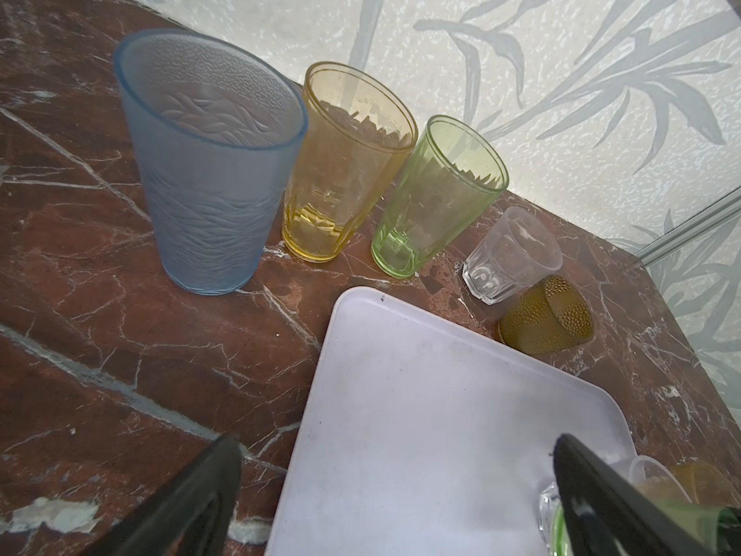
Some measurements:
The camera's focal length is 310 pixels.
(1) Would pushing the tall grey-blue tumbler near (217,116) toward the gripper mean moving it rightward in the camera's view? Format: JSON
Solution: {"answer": "yes"}
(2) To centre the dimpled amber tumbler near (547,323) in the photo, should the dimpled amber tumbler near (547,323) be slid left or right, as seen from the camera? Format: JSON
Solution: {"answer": "left"}
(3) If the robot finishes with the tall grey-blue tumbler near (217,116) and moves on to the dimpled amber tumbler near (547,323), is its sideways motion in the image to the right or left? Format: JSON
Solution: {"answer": "right"}
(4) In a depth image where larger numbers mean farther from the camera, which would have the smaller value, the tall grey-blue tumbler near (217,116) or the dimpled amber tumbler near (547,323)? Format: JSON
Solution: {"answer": "the tall grey-blue tumbler"}
